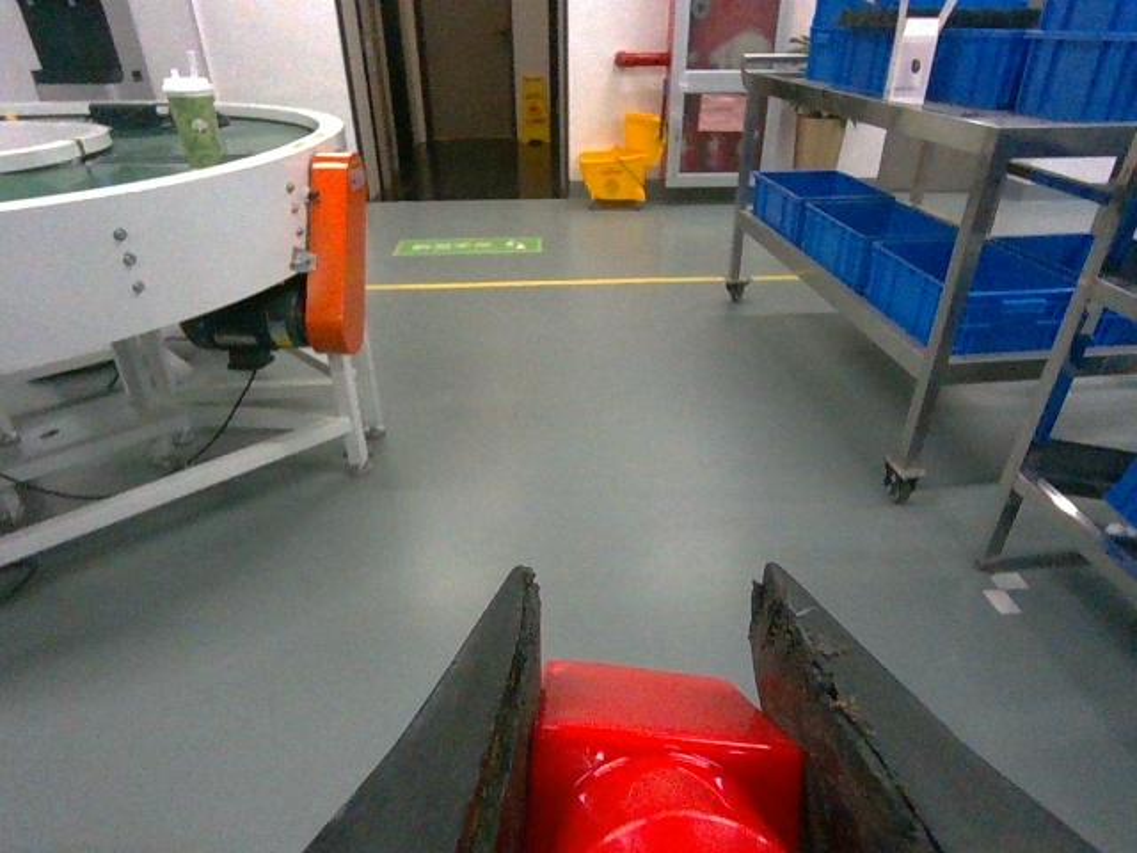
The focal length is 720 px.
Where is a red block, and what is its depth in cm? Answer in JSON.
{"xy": [658, 766], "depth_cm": 7.4}
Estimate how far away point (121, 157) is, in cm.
163.4
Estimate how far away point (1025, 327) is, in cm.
165.9
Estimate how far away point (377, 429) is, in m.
2.093
